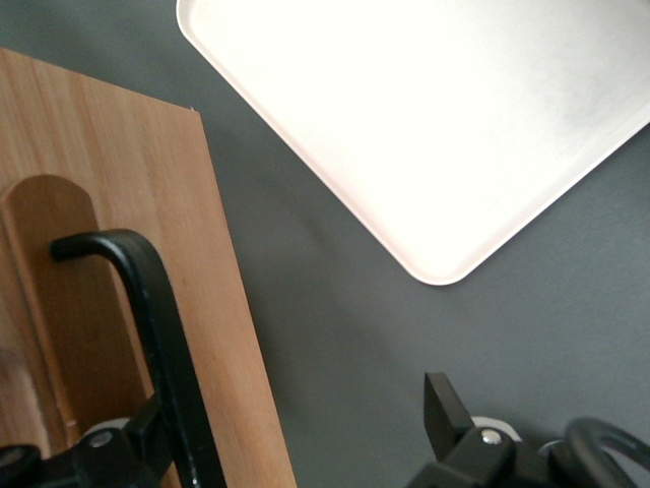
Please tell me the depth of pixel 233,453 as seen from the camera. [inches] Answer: Roughly 7.6 inches from the viewpoint.
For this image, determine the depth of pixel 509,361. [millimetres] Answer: 351 millimetres.
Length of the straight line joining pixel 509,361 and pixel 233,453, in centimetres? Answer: Close to 26.2 centimetres.
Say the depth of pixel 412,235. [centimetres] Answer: I'd say 35.7 centimetres.
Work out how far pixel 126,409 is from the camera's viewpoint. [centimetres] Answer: Pixel 126,409 sits about 14.4 centimetres away.
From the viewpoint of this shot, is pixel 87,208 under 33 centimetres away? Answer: Yep.
